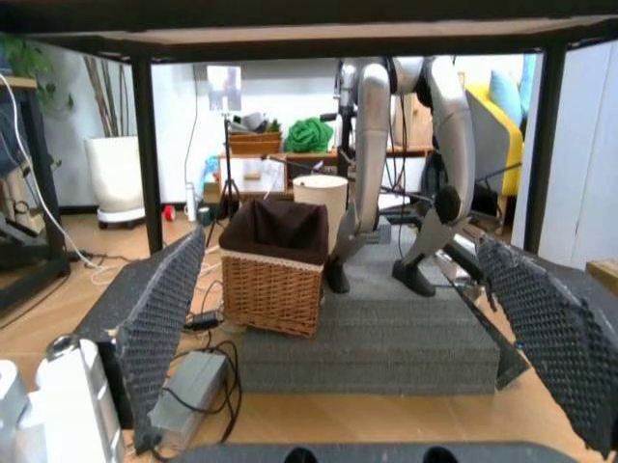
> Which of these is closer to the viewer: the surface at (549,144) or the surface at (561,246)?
surface at (549,144)
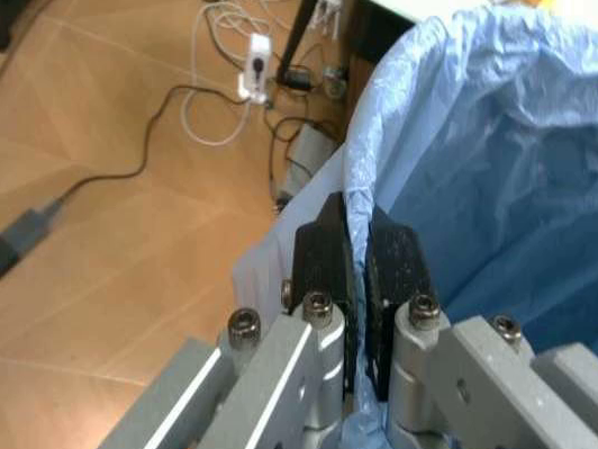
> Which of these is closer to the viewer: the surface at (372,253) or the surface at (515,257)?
surface at (372,253)
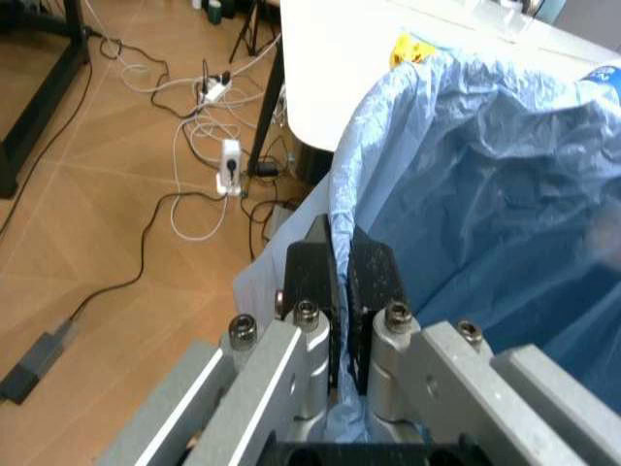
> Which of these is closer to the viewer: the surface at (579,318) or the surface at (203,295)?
surface at (579,318)
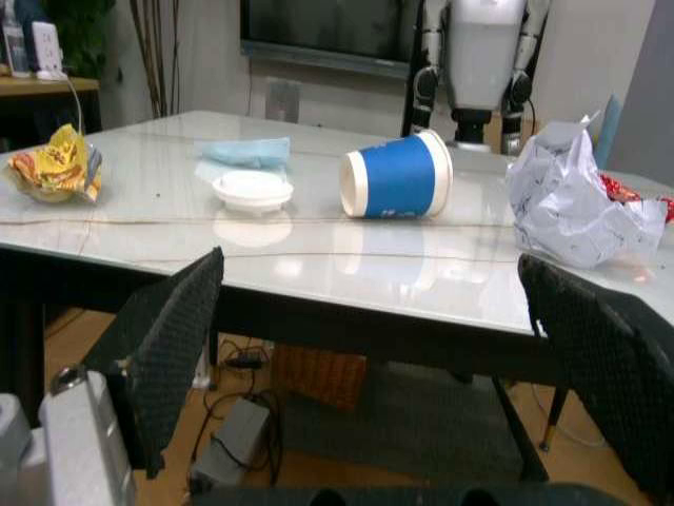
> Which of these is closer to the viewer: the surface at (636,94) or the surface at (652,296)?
surface at (652,296)
